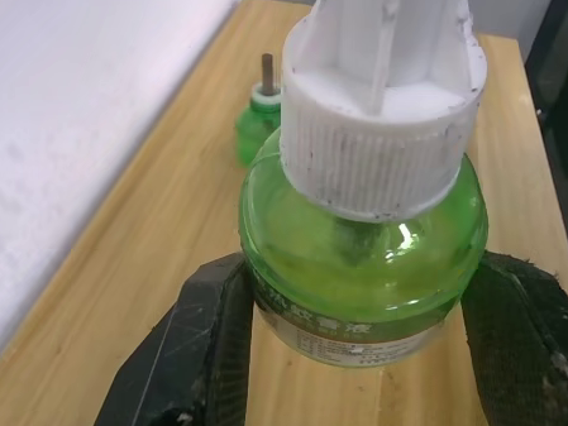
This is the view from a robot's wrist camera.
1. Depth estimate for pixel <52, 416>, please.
8.8 inches
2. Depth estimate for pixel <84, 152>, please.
12.0 inches
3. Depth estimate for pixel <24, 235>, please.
10.8 inches
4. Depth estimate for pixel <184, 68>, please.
16.2 inches
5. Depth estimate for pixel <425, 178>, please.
2.5 inches
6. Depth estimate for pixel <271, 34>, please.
18.3 inches
